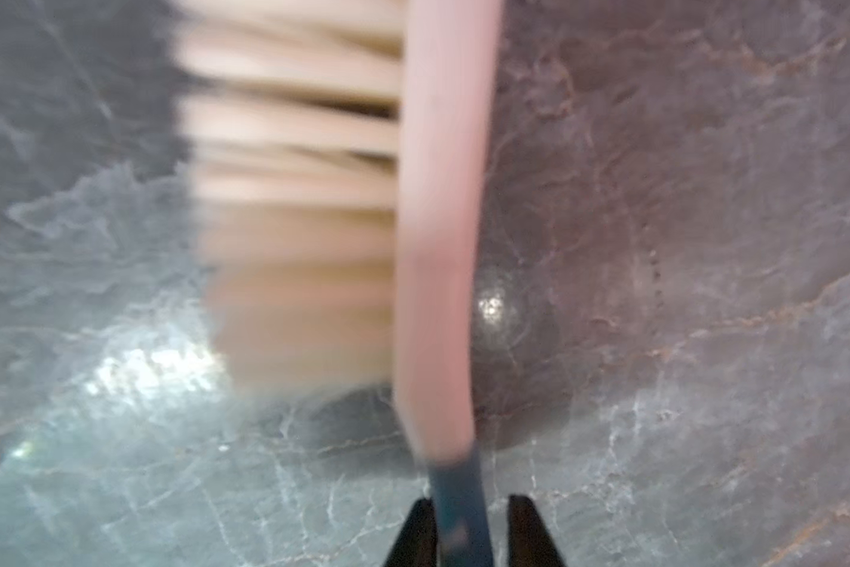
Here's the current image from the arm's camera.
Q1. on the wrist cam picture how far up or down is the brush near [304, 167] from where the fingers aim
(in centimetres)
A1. It's 7.5 cm up.

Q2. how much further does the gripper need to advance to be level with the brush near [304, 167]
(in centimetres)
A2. Something like 1.0 cm.

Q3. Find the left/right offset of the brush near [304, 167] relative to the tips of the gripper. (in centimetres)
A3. Looks like 3.0 cm to the left.

